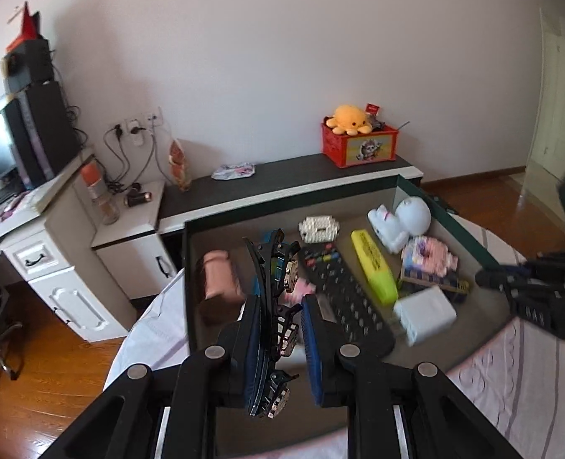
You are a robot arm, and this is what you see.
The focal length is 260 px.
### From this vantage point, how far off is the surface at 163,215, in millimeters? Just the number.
954

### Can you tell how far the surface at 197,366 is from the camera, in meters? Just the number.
0.065

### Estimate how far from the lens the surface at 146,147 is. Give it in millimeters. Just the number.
1005

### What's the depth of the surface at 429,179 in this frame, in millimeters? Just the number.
1638

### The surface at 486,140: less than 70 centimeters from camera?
no

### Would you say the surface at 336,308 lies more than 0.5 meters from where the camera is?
no

